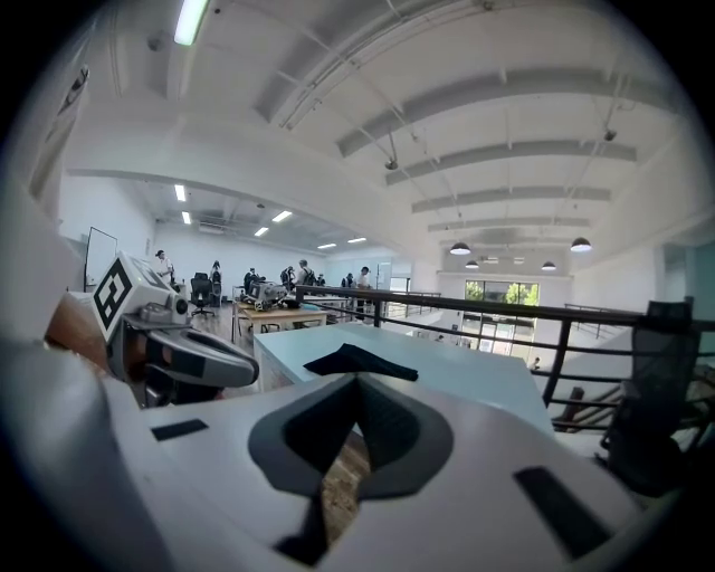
Q: How far is the spot at (x=354, y=239) from where the picture was taken?
A) 5.78m B) 2.89m
A: A
Q: From the camera, how far is the spot at (x=388, y=261)?
A) 8.81m B) 5.73m
A: B
Q: please estimate depth for the spot at (x=345, y=199)
A) 0.79m B) 1.57m C) 3.13m D) 6.24m
A: C
Q: From where the camera sits, does the spot at (x=303, y=237) lie nearer than the spot at (x=267, y=192)?
A) Yes B) No
A: B
Q: Can you tell how far the spot at (x=325, y=244) is from the camera?
A) 1.35m B) 2.26m C) 3.76m D) 6.27m
A: D
Q: depth of the spot at (x=370, y=294)
A) 1.04m B) 2.49m C) 1.61m D) 3.85m
A: C
